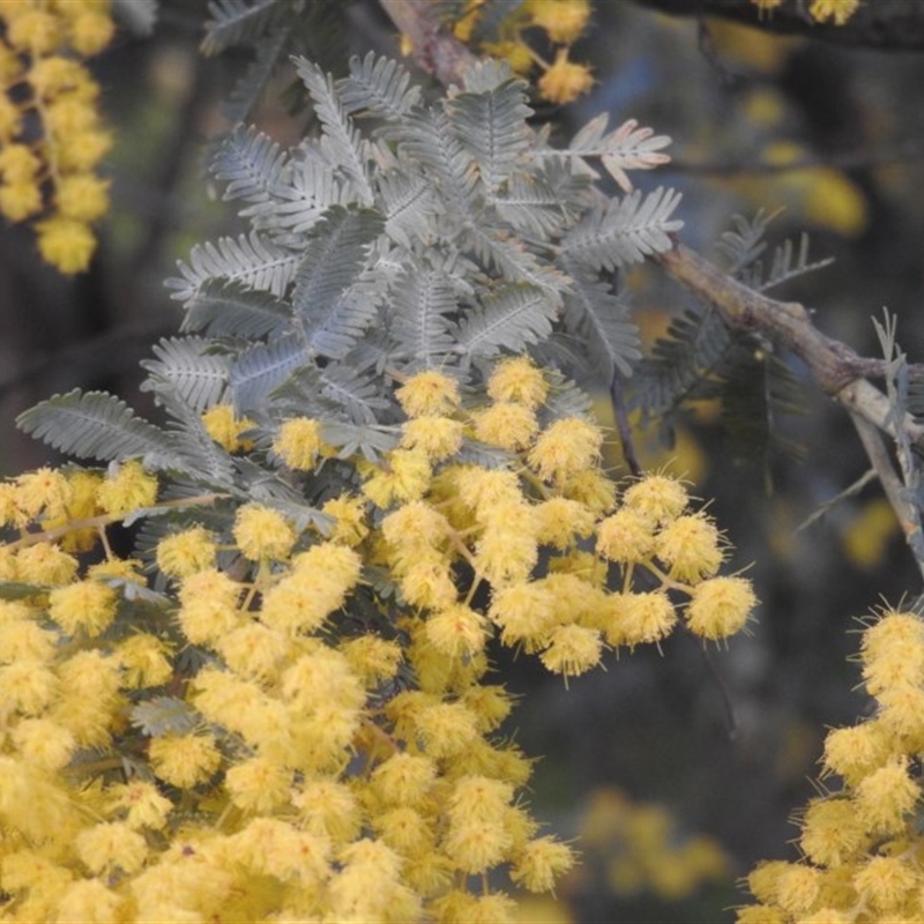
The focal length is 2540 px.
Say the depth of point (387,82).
10.3 in from the camera.
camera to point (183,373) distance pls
Estimated at 9.6 in.
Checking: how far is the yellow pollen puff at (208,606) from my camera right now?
Approximately 8.3 in.
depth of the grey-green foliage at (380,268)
Somewhere near 9.7 in.
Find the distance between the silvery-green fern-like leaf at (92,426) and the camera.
The depth is 9.3 in.
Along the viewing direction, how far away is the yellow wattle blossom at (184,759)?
The yellow wattle blossom at (184,759) sits about 8.3 in away.
